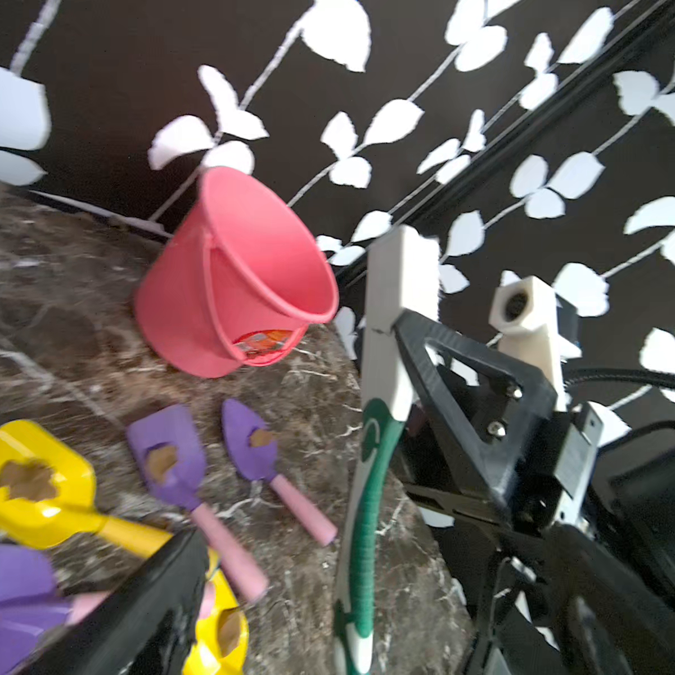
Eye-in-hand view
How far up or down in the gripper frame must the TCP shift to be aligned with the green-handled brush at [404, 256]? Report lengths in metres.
up 0.03 metres
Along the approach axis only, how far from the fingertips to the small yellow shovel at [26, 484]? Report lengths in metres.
0.14 metres
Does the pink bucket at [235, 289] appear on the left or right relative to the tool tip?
left
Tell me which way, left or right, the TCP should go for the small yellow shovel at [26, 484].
left
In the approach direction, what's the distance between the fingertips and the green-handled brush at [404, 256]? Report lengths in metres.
0.12 metres
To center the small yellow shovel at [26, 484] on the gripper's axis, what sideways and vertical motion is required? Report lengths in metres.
left 0.26 metres and down 0.14 metres
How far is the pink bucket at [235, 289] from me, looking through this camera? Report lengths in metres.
0.38 metres
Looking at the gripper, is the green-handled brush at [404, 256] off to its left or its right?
right
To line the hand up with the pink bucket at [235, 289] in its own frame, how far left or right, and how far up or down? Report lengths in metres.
left 0.14 metres and down 0.05 metres
